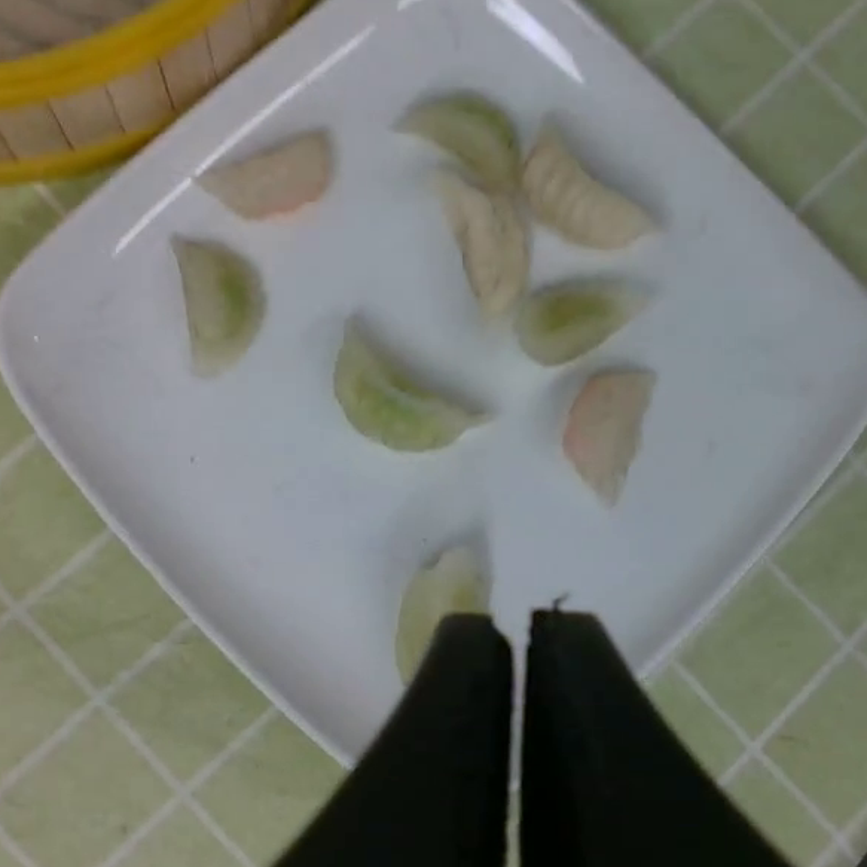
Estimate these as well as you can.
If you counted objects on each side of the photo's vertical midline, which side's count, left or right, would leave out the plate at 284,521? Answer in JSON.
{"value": "right"}
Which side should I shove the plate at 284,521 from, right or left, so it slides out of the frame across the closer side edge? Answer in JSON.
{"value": "right"}
